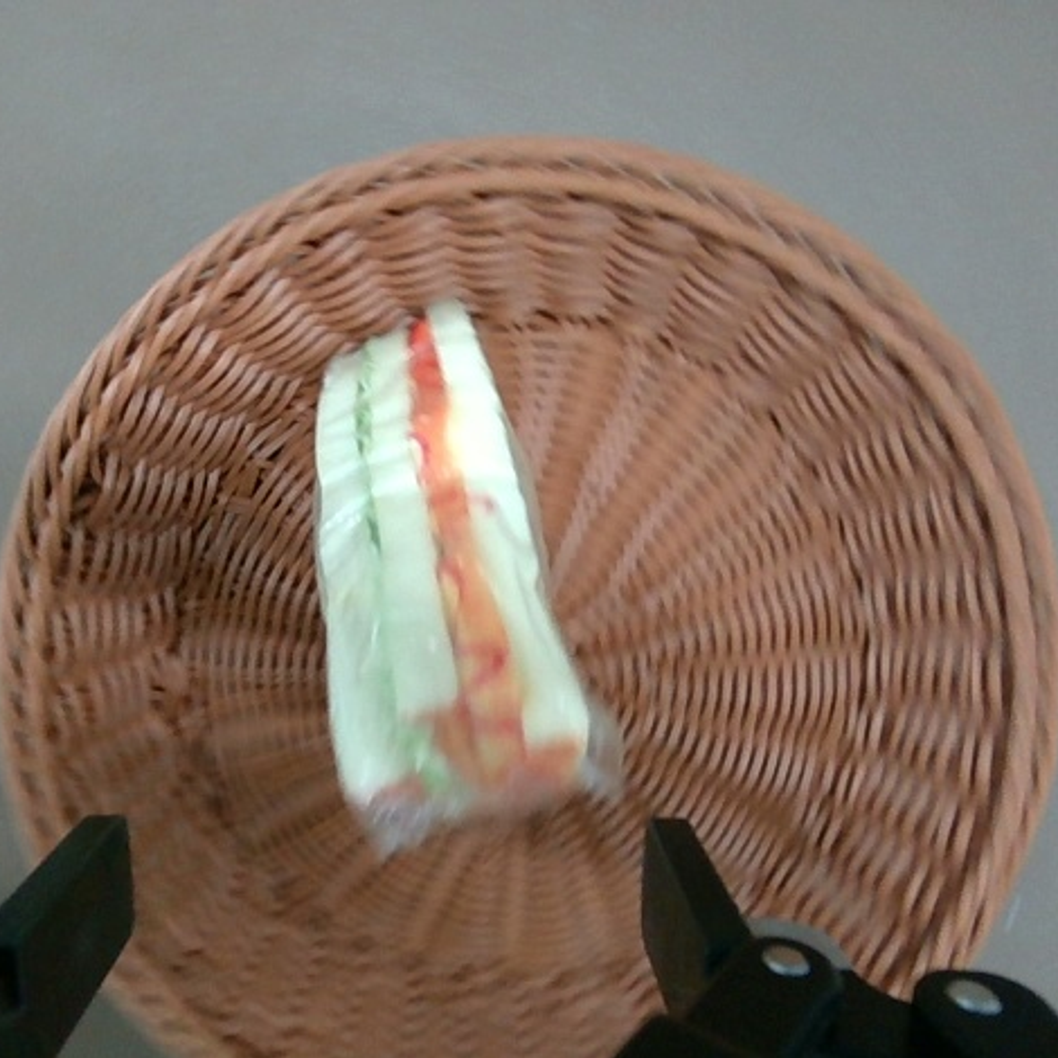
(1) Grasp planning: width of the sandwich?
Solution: around 1.9 inches
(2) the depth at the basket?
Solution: around 10.7 inches
